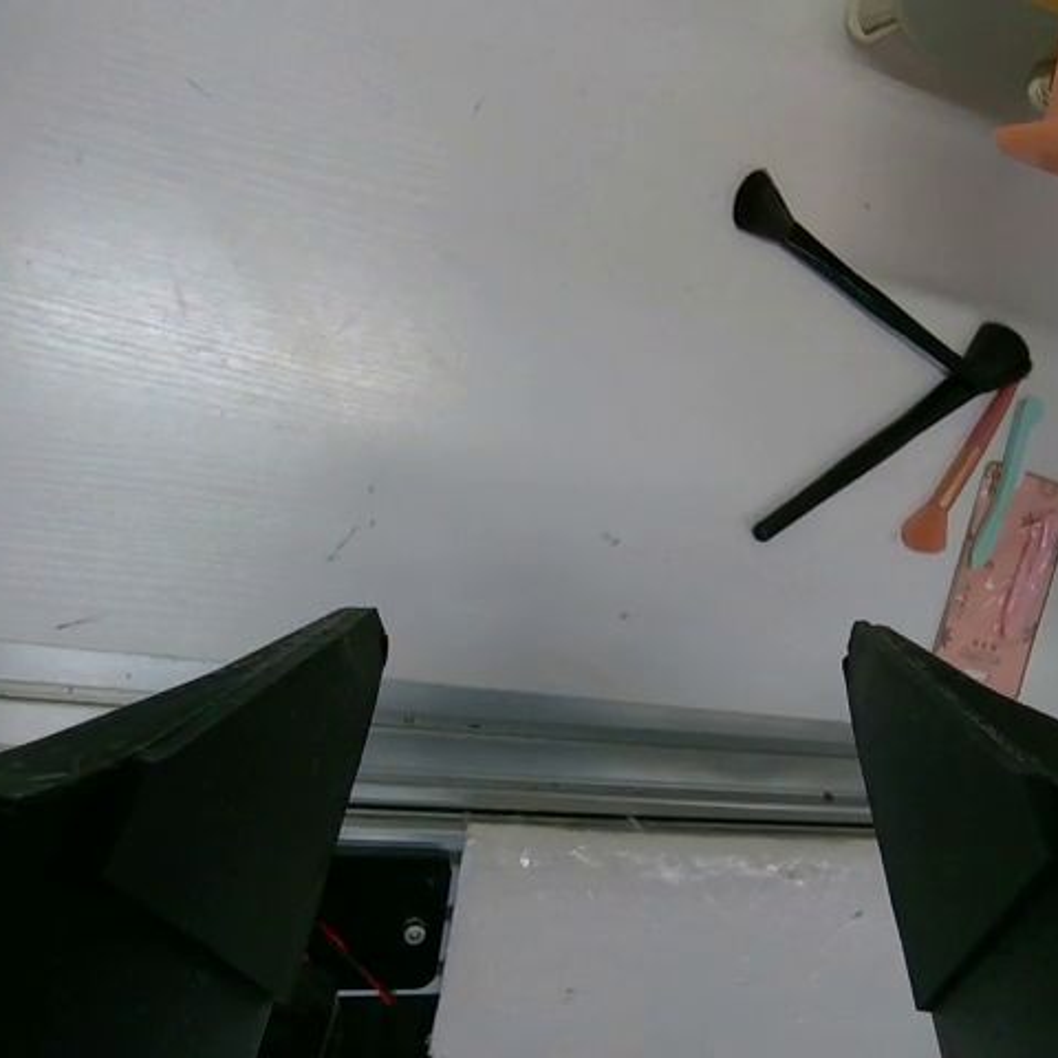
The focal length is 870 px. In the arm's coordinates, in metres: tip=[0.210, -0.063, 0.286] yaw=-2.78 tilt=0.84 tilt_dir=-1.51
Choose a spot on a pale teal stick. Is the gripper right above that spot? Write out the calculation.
Pale teal stick: pixel (1028, 413)
Going straight down, the gripper lands at: (450, 517)
Gap right in the picture ≈ 0.329 m
Gap up in the picture ≈ 0.058 m
Picture right, in the arm's axes = (cos(yaw), sin(yaw)) = (cos(-2.78), sin(-2.78)) = (-0.935, -0.354)
Picture up, in the arm's axes = (-sin(yaw), cos(yaw)) = (0.354, -0.935)
Move = gap right · picture right + gap up · picture up = 0.329 · (-0.935, -0.354) + 0.058 · (0.354, -0.935) = (-0.287, -0.171) m
Goal = tip + move = (0.210, -0.063) + (-0.287, -0.171) = (-0.077, -0.234) m
Distance to move = √((-0.287)² + (-0.171)²) = 0.334 m
Lined up (within 0.02 m)? 0.334 ≥ 0.02, so no
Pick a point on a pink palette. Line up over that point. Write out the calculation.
Pink palette: pixel (992, 611)
Going straight down, the gripper lands at: (450, 517)
Gap right in the picture ≈ 0.316 m
Gap up in the picture ≈ -0.060 m
Picture right, in the arm's axes = (cos(yaw), sin(yaw)) = (cos(-2.78), sin(-2.78)) = (-0.935, -0.354)
Picture up, in the arm's axes = (-sin(yaw), cos(yaw)) = (0.354, -0.935)
Move = gap right · picture right + gap up · picture up = 0.316 · (-0.935, -0.354) + (-0.060) · (0.354, -0.935) = (-0.317, -0.056) m
Goal = tip + move = (0.210, -0.063) + (-0.317, -0.056) = (-0.107, -0.119) m
Distance to move = √((-0.317)² + (-0.056)²) = 0.322 m
Lined up already (within 0.02 m)? 0.322 ≥ 0.02, so no
